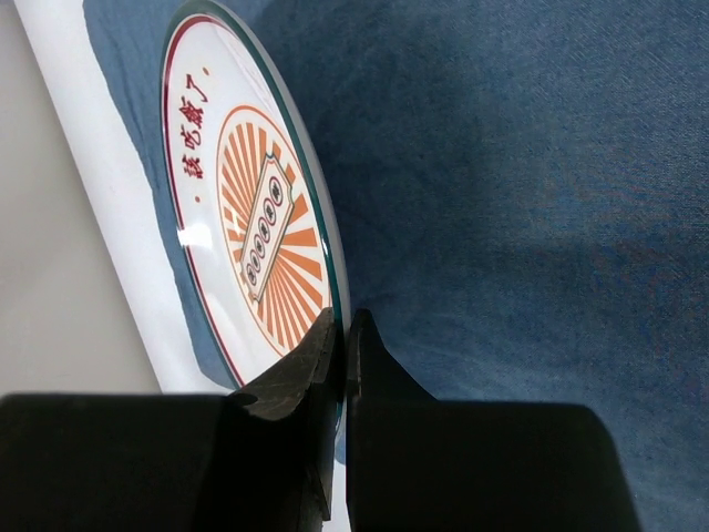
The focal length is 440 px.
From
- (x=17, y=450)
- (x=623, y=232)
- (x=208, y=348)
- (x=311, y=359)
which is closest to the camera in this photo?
(x=17, y=450)

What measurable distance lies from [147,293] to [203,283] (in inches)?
14.14

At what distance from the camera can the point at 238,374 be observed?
251 mm

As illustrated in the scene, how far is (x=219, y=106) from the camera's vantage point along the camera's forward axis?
19.8cm

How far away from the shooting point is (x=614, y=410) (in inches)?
5.27

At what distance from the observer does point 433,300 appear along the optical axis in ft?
0.576

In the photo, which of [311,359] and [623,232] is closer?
[311,359]

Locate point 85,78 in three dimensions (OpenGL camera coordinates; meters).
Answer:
(-0.300, 0.199, -0.463)

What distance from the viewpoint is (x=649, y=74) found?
102 millimetres

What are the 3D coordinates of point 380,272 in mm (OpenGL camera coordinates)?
(7, -4, -194)

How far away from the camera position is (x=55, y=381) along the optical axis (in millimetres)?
657

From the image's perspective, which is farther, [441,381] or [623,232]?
[441,381]

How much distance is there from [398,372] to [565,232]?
0.238ft

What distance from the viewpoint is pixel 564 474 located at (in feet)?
0.097

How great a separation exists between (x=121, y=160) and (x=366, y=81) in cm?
40.3

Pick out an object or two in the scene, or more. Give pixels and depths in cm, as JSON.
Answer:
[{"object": "placemat", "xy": [499, 166], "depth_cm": 13.7}, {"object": "plate", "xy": [249, 212], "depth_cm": 21.2}]

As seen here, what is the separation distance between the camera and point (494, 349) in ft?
0.528

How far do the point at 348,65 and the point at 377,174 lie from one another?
0.143 feet
